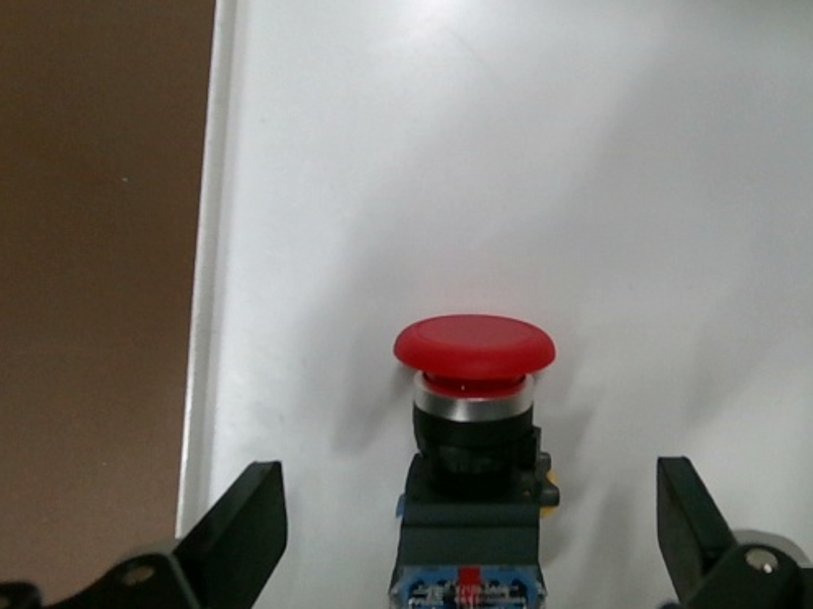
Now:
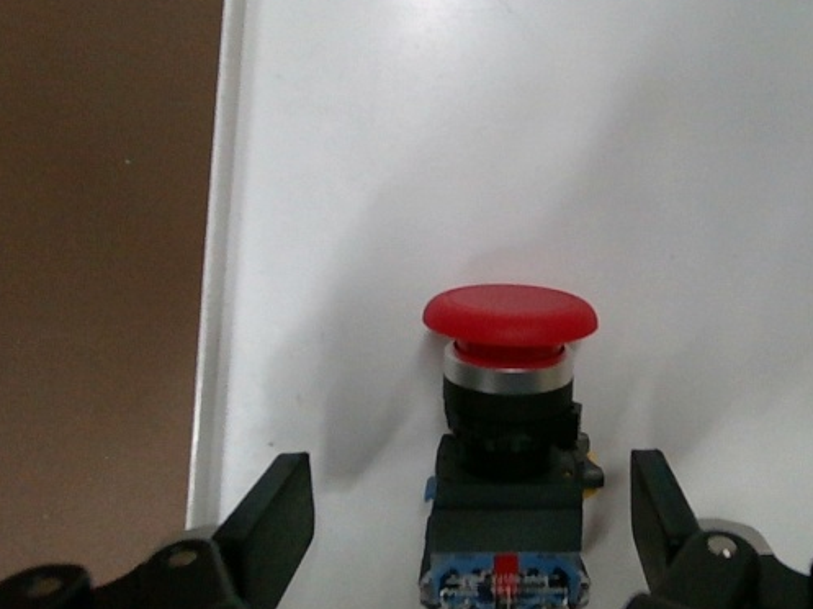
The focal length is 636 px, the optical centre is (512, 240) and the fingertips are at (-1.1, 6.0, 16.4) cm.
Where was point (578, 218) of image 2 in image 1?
[542, 251]
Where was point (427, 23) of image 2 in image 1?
[402, 71]
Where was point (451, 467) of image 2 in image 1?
[420, 485]
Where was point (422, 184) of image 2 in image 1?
[398, 219]
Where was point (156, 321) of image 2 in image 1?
[149, 333]
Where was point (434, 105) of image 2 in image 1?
[408, 147]
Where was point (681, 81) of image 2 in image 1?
[643, 127]
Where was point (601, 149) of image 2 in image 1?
[565, 190]
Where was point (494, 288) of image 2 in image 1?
[462, 320]
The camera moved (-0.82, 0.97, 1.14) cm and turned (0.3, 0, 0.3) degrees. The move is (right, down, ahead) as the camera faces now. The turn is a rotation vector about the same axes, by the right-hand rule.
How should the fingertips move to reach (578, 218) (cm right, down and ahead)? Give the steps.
In image 1: (542, 251)
Lens distortion: small
Without the rotation = (542, 251) rotated by (-0.3, 0, -0.3) degrees = (542, 254)
Shift in x = 542 - 578 = -36 px
Pixels from centre = 542 - 512 = 30 px
Depth = (focal length * move right - pixels from centre * move ahead) / shift = (636 * (-0.82) - 30 * 1.14) / (-36) = (-521.52 - 34.2) / (-36) = -555.72 / (-36) = 15.4 cm
Right of the camera = (x - centre x) * depth / focal length = (578 - 512) * 15.4 / 636 = 1.6 cm
Down from the camera = (y - centre y) * depth / focal length = (218 - 240) * 15.4 / 636 = -0.5 cm
Offset = (right, down, depth) - fingertips = (1.6, -0.5, 15.4) - (-1.1, 6.0, 16.4) = (2.7, -6.5, -1.0) cm
Is that point where the fingertips would close? no
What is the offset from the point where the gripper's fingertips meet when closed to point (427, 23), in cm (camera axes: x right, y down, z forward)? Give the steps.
In image 1: (402, 71)
Lens distortion: small
Without the rotation = (402, 71) rotated by (-0.3, 0, -0.3) degrees = (401, 75)
Shift in y = 75 - 23 = 52 px
Pixels from centre = 75 - 240 = -165 px
Depth = (focal length * move down - pixels from centre * move ahead) / shift = (636 * 0.97 - (-165) * 1.14) / 52 = (616.92 - (-188.1)) / 52 = 805.02 / 52 = 15.5 cm
Right of the camera = (x - centre x) * depth / focal length = (427 - 512) * 15.5 / 636 = -2.1 cm
Down from the camera = (y - centre y) * depth / focal length = (23 - 240) * 15.5 / 636 = -5.3 cm
Offset = (right, down, depth) - fingertips = (-2.1, -5.3, 15.5) - (-1.1, 6.0, 16.4) = (-1.0, -11.3, -0.9) cm
Is that point where the fingertips would close? no
